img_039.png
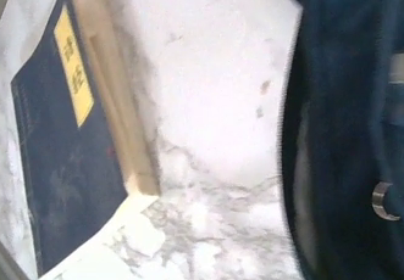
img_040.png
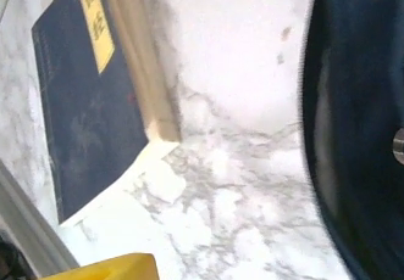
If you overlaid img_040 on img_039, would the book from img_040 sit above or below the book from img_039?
above
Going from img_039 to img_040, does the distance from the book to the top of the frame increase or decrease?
decrease
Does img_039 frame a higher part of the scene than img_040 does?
yes
